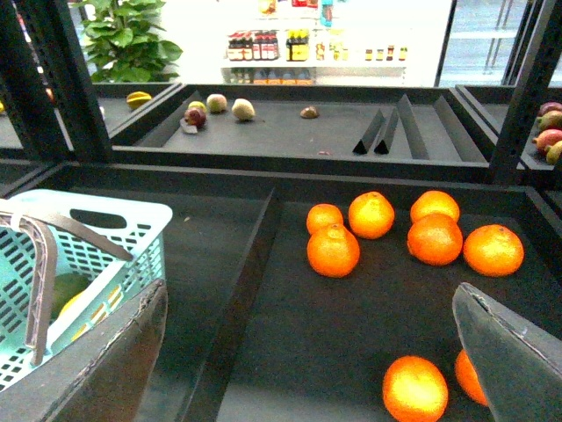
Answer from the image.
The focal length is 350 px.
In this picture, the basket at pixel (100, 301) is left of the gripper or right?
Left

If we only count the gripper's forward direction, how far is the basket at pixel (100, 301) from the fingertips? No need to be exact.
About 24 centimetres

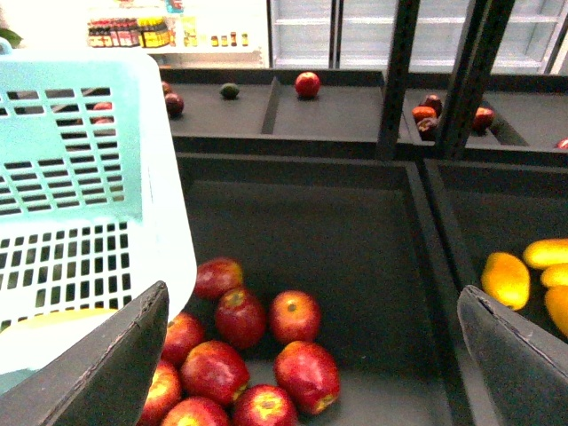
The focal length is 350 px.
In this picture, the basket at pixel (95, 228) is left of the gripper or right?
Left

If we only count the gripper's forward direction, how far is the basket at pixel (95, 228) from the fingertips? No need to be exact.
About 27 centimetres

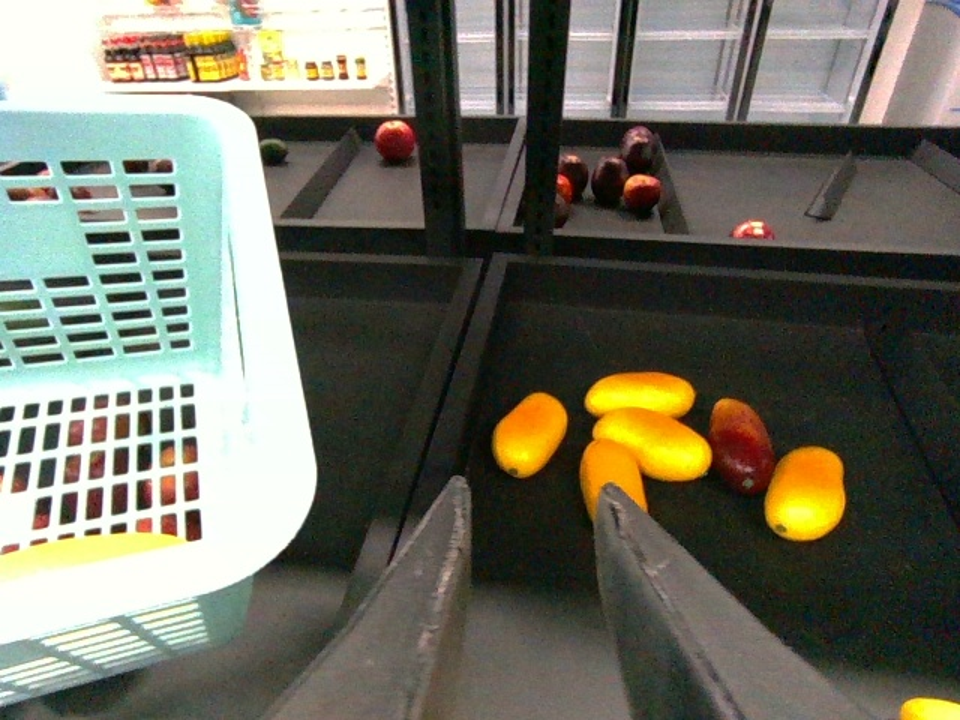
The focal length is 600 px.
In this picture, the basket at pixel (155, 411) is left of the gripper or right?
Left

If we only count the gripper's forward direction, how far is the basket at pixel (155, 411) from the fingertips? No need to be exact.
About 26 centimetres

